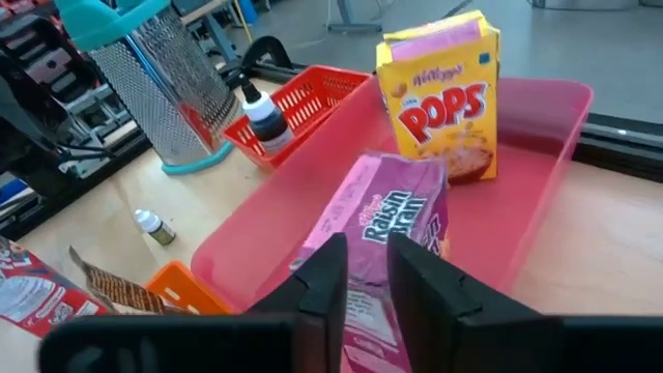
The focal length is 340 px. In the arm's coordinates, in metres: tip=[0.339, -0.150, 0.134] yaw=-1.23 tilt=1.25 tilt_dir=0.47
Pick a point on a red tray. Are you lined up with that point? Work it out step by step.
Red tray: at (312, 94)
Spot straight below the gripper: (377, 268)
Offset right in the picture ≈ -0.074 m
Offset up in the picture ≈ 0.340 m
Picture right, in the arm's axes = (cos(yaw), sin(yaw)) = (cos(-1.23), sin(-1.23)) = (0.334, -0.942)
Picture up, in the arm's axes = (-sin(yaw), cos(yaw)) = (0.942, 0.334)
Move = offset right × picture right + offset up × picture up = -0.074 × (0.334, -0.942) + 0.340 × (0.942, 0.334) = (0.296, 0.183) m
Target = tip + move = (0.339, -0.150) + (0.296, 0.183) = (0.635, 0.033) m
Distance to move = √(0.296² + 0.183²) = 0.348 m
Lined up (within 0.02 m)? 0.348 ≥ 0.02, so no
